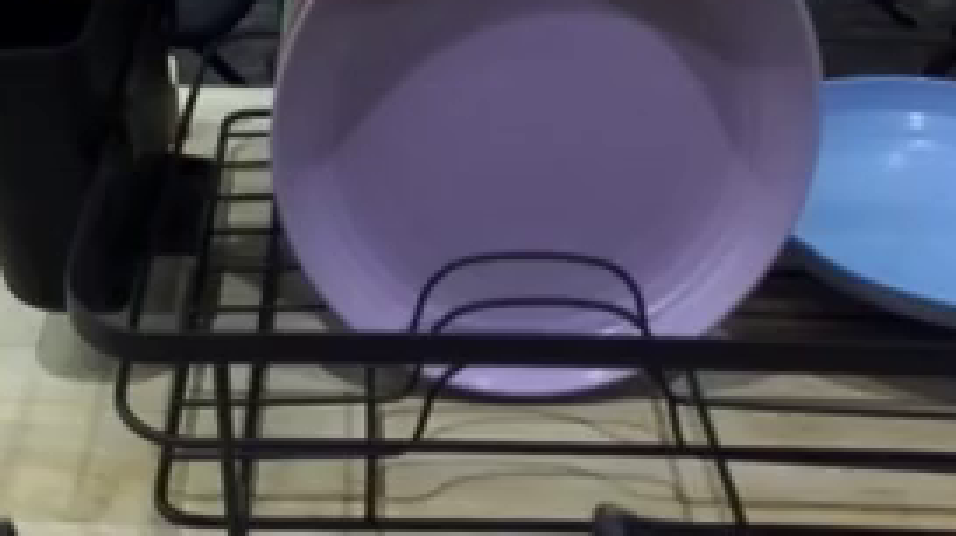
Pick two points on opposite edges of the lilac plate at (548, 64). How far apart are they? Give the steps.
True size ~ 17.0 cm
Opposite edges: (278, 83), (814, 95)
Size in the image = sqrt((814 - 278)**2 + (95 - 83)**2) = 536 px
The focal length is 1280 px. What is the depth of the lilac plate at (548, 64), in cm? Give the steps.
Depth = focal length * true size / size in the image = 1280 * 17.0 / 536 = 40.6 cm
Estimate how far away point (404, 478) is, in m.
0.423
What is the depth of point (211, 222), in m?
0.514
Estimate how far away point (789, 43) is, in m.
0.401
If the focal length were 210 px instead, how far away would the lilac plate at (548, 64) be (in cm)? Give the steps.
Depth = focal length * true size / size in the image = 210 * 17.0 / 536 = 6.7 cm
